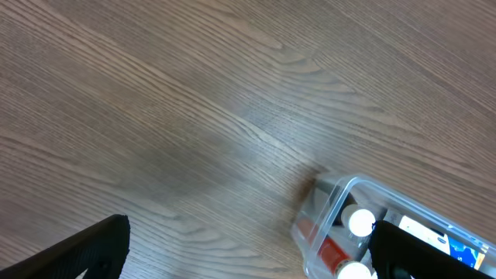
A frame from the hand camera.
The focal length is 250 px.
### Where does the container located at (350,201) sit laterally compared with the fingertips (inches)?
4.6 inches to the right or so.

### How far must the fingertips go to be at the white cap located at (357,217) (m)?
0.206 meters from the fingertips.

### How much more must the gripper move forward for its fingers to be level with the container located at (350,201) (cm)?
15.8 centimeters or so.

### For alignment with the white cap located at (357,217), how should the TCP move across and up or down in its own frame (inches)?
Move the gripper 4.5 inches to the right and 4.5 inches down.

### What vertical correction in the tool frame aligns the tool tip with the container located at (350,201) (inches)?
You'd move 4.6 inches down.

